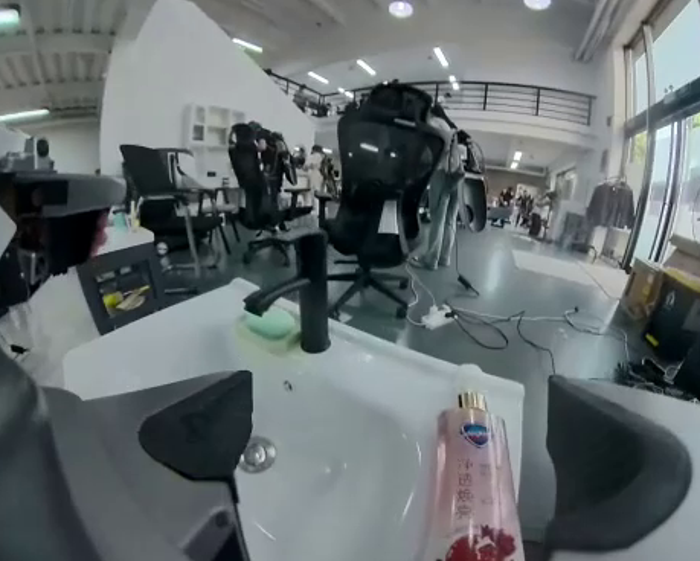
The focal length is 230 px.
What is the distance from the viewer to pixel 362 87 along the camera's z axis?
6063mm

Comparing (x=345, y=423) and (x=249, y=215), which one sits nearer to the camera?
(x=345, y=423)

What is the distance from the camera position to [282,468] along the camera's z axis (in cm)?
23.9

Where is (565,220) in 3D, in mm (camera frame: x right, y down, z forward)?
(5181, -1445, 4074)

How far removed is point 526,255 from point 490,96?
459.2cm

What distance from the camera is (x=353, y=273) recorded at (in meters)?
1.560

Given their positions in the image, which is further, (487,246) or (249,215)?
(487,246)

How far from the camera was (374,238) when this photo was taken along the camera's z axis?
1.116m

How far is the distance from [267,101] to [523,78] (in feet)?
20.027

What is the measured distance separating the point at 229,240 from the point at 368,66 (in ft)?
22.695

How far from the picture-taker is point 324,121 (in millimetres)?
6269

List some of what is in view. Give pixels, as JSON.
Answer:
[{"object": "bottle", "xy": [476, 497]}]

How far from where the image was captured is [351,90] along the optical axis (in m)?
6.131

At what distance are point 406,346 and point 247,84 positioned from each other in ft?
16.619

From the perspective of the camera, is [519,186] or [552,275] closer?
[552,275]

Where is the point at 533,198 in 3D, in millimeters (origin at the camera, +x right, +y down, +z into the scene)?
(5055, -2282, 5013)

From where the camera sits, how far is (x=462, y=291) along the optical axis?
5.646ft

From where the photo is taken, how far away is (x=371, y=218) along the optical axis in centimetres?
109.5
